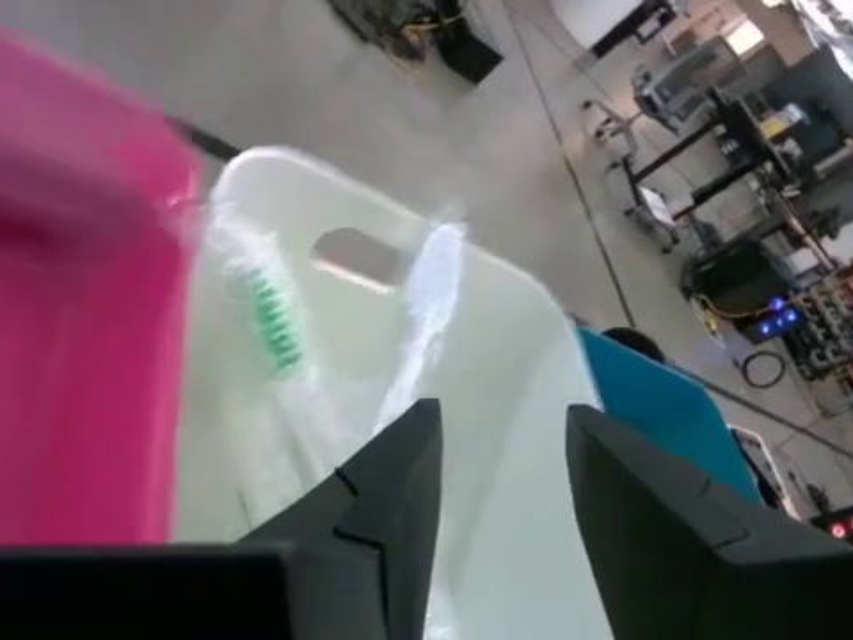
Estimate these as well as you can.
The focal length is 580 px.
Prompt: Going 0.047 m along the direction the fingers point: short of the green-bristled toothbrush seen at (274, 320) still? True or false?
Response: False.

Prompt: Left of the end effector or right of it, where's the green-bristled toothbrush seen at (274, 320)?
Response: Left.

